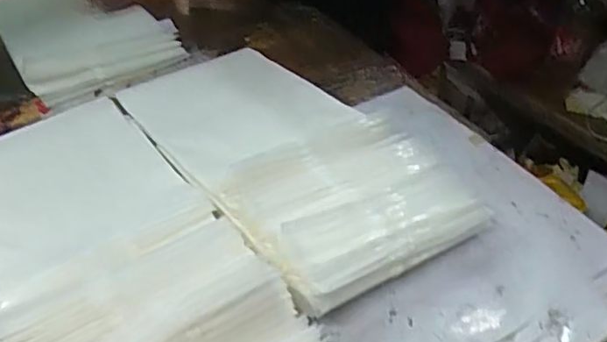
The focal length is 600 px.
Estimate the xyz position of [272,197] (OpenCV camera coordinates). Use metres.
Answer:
(-0.036, 0.031, 0.693)

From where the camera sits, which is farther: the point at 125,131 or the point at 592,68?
the point at 592,68

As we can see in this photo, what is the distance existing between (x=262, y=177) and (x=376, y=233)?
0.553 ft

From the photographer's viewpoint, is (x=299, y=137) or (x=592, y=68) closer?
(x=299, y=137)

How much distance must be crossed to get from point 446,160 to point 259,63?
43.4cm

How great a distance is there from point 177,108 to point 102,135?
0.129 m

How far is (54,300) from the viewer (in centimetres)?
58.3

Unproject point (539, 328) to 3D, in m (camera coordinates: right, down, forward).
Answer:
(0.249, 0.166, 0.632)

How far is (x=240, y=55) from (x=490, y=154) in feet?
1.629

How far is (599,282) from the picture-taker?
2.218 ft

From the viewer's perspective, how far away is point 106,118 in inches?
37.43

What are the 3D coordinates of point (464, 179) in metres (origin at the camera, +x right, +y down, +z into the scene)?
(0.204, 0.010, 0.757)

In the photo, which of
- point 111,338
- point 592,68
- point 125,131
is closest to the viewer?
point 111,338

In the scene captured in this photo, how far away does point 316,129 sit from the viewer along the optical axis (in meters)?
0.811

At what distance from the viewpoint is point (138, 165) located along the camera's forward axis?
84.2cm

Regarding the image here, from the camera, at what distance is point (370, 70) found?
1033 millimetres

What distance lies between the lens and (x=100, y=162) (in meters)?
0.861

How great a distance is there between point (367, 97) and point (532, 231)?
34.5 cm

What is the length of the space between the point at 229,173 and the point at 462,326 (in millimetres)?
347

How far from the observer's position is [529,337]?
0.623 m

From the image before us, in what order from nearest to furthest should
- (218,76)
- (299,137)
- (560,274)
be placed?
1. (560,274)
2. (299,137)
3. (218,76)

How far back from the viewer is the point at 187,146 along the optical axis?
34.39 inches
